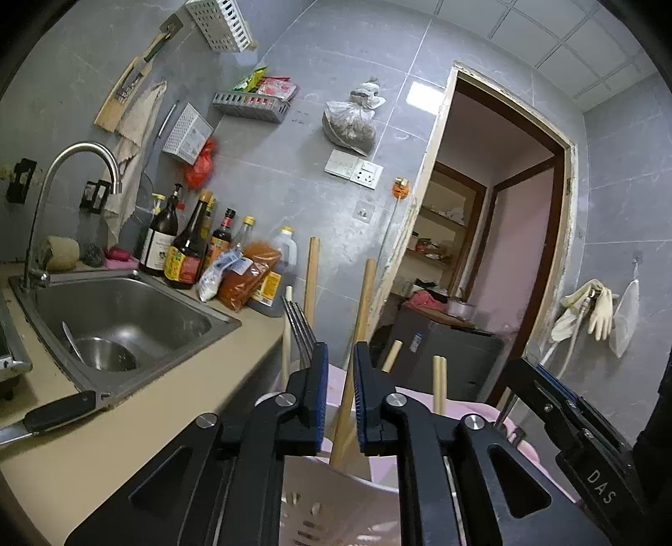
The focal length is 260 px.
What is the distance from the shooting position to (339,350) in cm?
80.5

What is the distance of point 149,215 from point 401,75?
3.315 feet

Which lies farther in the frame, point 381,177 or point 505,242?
point 505,242

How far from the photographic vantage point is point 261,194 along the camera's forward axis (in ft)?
2.52

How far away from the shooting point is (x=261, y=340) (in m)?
0.52

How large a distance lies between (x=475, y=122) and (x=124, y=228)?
7.169 feet

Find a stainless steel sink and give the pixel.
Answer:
(122, 319)

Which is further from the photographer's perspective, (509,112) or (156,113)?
(509,112)

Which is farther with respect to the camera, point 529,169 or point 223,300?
point 529,169

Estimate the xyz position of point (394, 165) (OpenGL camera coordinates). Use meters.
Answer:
(0.186, 0.384, -0.762)

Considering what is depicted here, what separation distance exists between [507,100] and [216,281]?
4.488 feet

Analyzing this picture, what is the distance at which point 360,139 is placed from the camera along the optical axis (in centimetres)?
69.1

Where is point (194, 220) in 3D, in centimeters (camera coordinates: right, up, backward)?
(-37.2, 16.4, -58.5)

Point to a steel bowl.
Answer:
[105,355]

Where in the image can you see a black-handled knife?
[55,414]

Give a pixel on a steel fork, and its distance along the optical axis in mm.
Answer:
(300, 328), 142 mm

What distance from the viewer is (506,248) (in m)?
1.50

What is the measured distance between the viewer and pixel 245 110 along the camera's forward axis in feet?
2.22

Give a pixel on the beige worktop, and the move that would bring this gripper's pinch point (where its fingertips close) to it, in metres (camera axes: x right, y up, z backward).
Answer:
(139, 429), offset (-0.186, -0.102, -0.028)

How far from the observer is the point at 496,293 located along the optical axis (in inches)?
58.39

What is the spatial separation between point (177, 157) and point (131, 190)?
0.21m

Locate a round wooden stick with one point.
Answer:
(357, 336)

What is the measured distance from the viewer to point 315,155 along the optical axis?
75.8 cm
